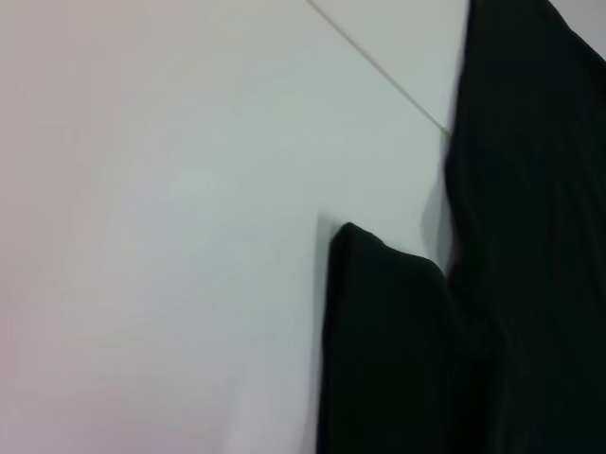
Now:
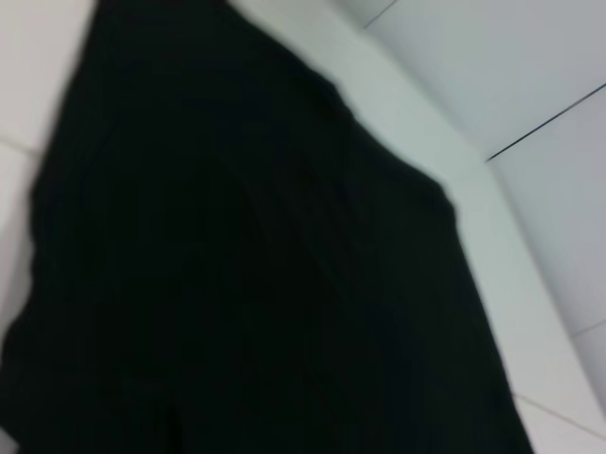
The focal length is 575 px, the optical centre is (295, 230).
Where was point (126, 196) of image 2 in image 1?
[500, 178]
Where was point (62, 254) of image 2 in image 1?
[471, 217]
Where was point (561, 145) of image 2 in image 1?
out of view
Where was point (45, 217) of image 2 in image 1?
[458, 184]
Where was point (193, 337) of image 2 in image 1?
[545, 311]
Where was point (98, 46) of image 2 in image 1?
[478, 45]
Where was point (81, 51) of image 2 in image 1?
[467, 48]
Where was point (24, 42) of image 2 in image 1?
[435, 36]
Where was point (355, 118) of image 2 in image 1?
out of view
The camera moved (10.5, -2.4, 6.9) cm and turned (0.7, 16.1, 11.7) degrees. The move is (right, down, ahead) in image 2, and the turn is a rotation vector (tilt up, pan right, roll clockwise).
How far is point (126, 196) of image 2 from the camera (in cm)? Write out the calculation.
Same point in image 1: (500, 178)
Lens distortion: small
With the camera's turn undone = (500, 178) rotated by (-0.7, -16.1, -11.7) degrees = (318, 165)
Shift in x = 318 - 126 = 192 px
Pixels from centre = 318 - 295 = 23 px
Depth = (focal length * move right - pixels from centre * move ahead) / shift = (575 * 10.5 - 23 * 6.9) / 192 = (6037.5 - 158.7) / 192 = 5878.8 / 192 = 30.6 cm
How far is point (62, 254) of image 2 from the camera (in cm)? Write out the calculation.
Same point in image 1: (471, 217)
Lens distortion: small
With the camera's turn undone = (471, 217) rotated by (-0.7, -16.1, -11.7) degrees = (300, 207)
Shift in x = 300 - 62 = 238 px
Pixels from centre = 300 - 295 = 5 px
Depth = (focal length * move right - pixels from centre * move ahead) / shift = (575 * 10.5 - 5 * 6.9) / 238 = (6037.5 - 34.5) / 238 = 6003 / 238 = 25.2 cm
